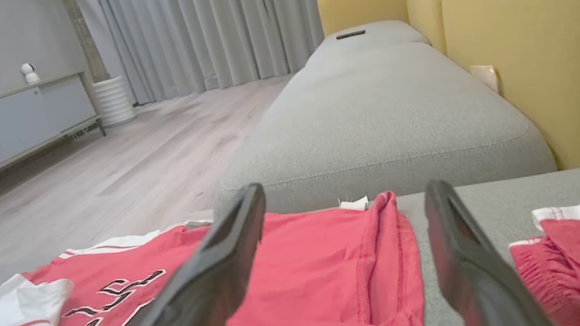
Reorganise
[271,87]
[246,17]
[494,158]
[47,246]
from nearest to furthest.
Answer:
[494,158], [47,246], [271,87], [246,17]

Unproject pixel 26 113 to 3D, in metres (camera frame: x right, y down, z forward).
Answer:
(-1.542, -0.295, 2.519)

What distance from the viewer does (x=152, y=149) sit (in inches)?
96.11

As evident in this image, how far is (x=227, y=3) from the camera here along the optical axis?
12.092 ft

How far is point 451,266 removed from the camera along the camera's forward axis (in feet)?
0.26

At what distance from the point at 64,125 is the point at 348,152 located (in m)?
2.66

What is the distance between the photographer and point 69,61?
3.38 metres

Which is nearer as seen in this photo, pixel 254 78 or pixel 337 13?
pixel 337 13

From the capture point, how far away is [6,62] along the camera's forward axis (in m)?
2.84

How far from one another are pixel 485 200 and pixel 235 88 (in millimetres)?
3576

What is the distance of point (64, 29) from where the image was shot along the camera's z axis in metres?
3.39

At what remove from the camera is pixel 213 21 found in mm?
3772

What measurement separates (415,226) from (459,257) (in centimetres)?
27.8

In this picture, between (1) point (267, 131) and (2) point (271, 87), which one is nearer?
(1) point (267, 131)

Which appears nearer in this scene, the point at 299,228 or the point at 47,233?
the point at 299,228

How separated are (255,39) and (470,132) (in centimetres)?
341.4

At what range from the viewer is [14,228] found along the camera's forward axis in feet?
5.85

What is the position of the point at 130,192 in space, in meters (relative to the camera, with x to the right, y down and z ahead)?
(-0.687, 0.130, 1.821)

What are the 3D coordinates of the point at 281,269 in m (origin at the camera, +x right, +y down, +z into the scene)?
(-0.006, 0.087, 0.327)

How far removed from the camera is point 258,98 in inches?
120.51

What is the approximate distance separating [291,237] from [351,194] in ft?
0.80

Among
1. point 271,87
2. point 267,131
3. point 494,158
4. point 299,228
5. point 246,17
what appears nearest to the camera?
point 299,228

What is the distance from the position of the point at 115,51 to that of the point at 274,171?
3.89 metres
